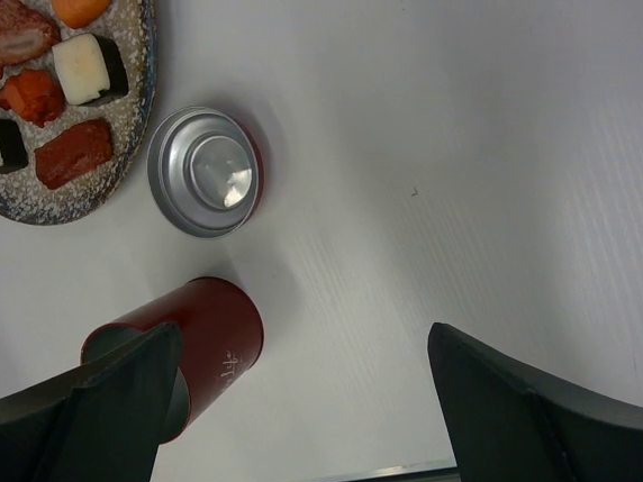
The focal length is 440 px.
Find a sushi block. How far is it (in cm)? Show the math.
Pixel: (87, 61)
Opposite edges: (60, 79), (120, 59)
Size in the image = √((120 − 60)² + (79 − 59)²) = 63 px
Physical size ≈ 4.5 cm
Distance = focal length × physical size ÷ size in the image = 440 × 4.5 ÷ 63 = 31.4 cm
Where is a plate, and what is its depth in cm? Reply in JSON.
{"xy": [15, 196], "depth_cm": 38.3}
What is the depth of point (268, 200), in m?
0.313
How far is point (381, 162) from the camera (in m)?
0.278
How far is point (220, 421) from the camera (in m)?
0.385
